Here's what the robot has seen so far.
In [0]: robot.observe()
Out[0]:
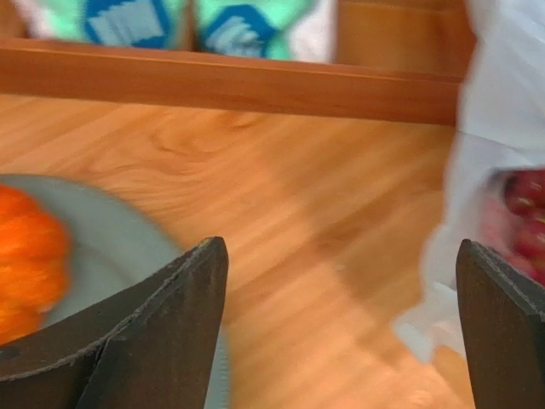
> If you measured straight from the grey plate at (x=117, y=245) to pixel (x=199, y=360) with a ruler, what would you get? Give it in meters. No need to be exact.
Somewhere around 0.18m.
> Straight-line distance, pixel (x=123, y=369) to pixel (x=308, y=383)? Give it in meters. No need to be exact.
My estimate is 0.22m.
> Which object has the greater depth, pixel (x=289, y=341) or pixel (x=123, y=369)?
pixel (x=289, y=341)
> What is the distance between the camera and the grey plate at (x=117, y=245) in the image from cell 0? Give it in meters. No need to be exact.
It's about 0.29m away.
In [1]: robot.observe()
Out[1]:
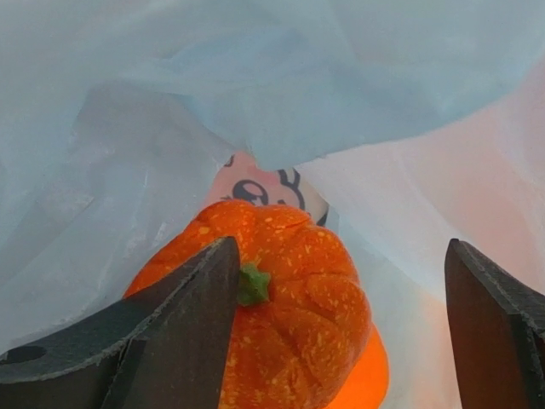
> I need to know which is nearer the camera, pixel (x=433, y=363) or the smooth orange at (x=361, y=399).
The nearer one is the smooth orange at (x=361, y=399).
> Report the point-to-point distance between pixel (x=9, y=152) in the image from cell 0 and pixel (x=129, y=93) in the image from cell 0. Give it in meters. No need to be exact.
Roughly 0.07m.
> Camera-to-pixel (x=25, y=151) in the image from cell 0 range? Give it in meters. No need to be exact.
Estimated at 0.33m.
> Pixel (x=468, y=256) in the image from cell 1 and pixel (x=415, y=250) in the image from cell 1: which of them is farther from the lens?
That would be pixel (x=415, y=250) in the image from cell 1.
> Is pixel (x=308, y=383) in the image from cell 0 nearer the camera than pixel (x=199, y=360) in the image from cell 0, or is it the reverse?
Pretty sure it's pixel (x=199, y=360) in the image from cell 0.
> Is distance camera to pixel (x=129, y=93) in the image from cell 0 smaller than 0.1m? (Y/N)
N
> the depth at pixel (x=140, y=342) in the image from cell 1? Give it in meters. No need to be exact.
The depth is 0.08m.
